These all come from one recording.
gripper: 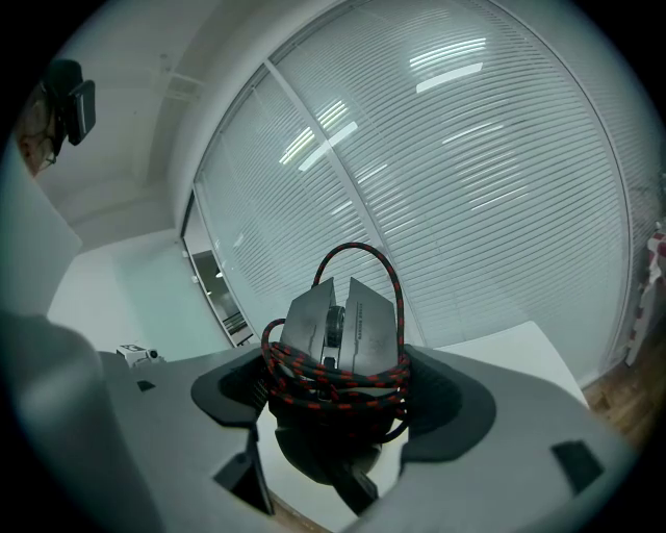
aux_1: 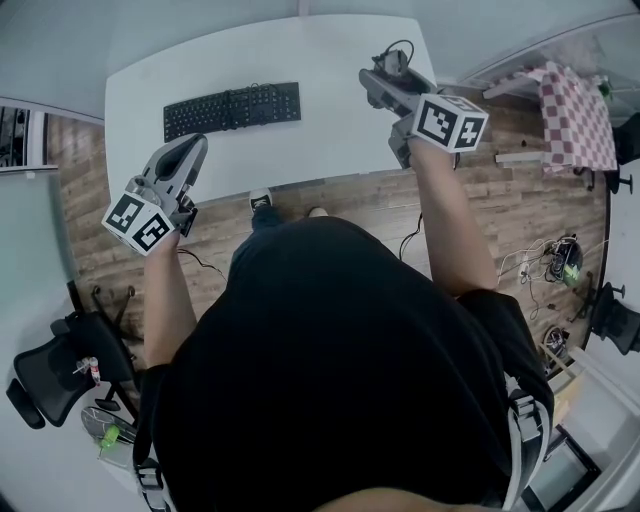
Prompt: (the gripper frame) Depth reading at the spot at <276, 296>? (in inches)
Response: 37.5 inches.

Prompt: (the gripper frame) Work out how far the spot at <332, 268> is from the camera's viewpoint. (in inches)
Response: 28.2 inches.

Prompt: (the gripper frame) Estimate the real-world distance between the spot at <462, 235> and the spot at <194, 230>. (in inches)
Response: 112.5 inches.

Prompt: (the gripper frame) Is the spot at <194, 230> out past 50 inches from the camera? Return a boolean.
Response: True

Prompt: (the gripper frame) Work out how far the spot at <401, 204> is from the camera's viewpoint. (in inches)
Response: 20.4 inches.

